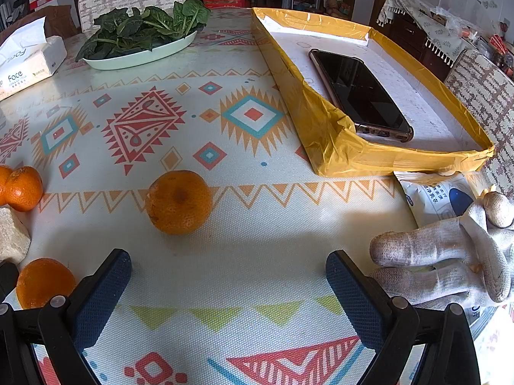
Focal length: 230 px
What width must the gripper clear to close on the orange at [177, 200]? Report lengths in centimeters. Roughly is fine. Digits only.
3

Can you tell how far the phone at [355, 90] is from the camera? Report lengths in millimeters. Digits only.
191

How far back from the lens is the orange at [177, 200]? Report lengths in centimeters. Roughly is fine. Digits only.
10

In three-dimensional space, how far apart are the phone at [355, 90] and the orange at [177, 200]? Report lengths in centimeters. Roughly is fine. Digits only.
20

